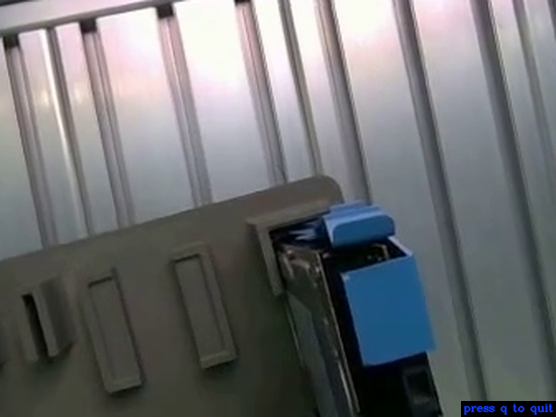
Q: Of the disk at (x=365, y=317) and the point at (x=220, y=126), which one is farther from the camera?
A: The point at (x=220, y=126).
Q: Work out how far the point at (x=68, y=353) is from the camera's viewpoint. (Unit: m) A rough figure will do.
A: Approx. 0.31 metres.
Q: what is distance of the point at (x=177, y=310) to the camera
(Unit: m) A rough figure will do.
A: Approx. 0.32 metres.
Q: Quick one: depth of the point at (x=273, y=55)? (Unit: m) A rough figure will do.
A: Approx. 0.33 metres.
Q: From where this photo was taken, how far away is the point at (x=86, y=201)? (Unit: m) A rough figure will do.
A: Approx. 0.32 metres.
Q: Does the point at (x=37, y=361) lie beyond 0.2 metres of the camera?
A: Yes.
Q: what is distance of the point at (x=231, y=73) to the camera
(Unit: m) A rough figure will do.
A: Approx. 0.33 metres.
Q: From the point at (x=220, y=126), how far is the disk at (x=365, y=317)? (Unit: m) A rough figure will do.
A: Approx. 0.18 metres.
